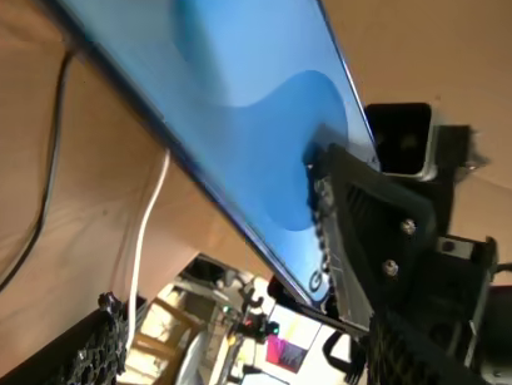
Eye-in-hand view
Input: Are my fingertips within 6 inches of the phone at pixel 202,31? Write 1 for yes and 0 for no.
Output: 1
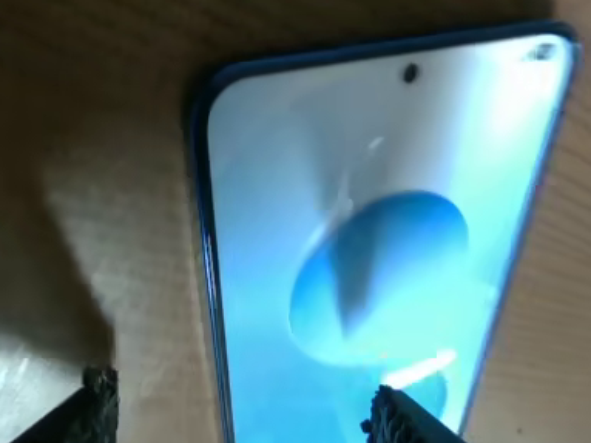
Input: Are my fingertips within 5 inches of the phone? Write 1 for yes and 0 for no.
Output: 1
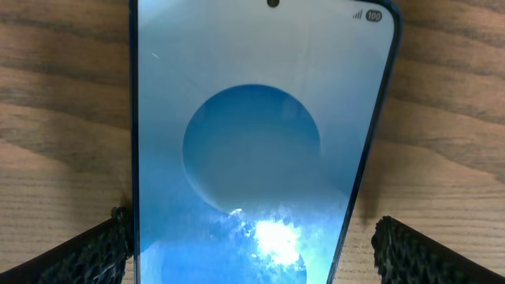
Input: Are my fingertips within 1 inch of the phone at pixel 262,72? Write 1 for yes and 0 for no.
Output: 0
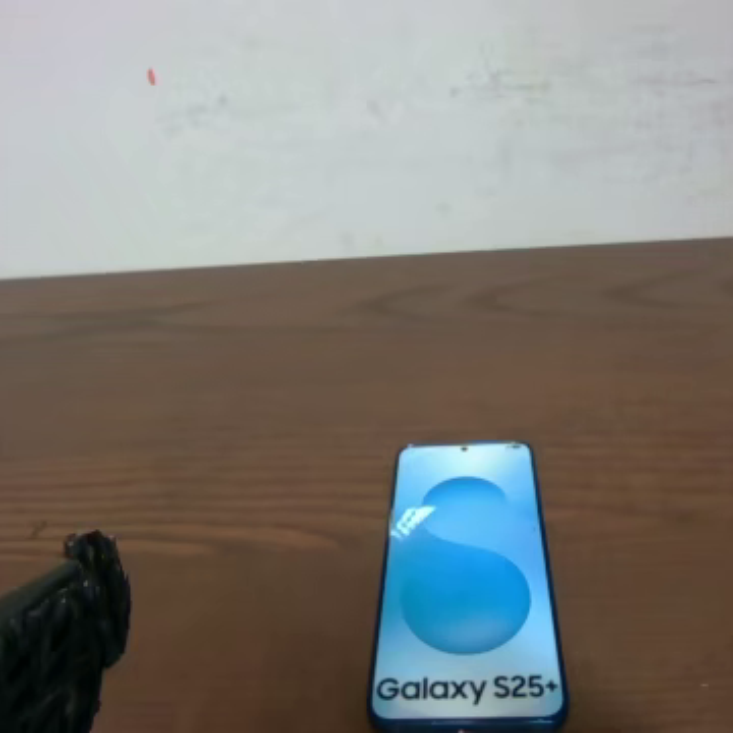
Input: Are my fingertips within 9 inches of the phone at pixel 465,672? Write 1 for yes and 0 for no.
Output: 1
